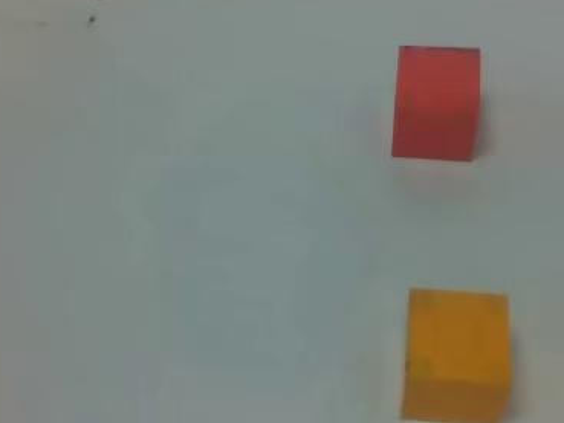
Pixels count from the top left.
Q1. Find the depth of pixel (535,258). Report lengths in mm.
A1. 427 mm

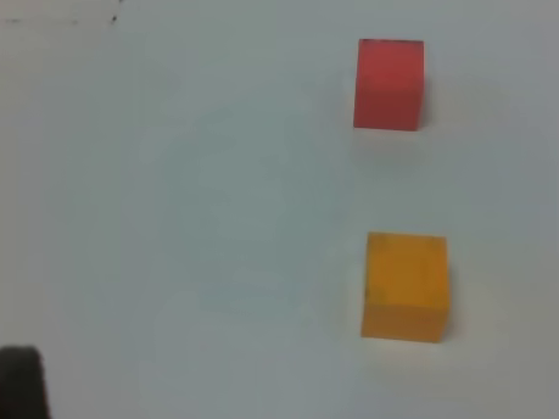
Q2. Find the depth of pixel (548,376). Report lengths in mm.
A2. 368 mm

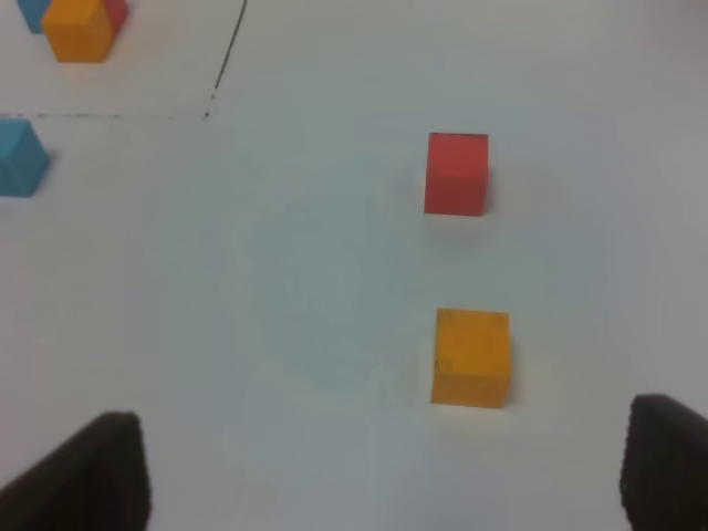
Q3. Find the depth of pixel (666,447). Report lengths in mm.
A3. 104 mm

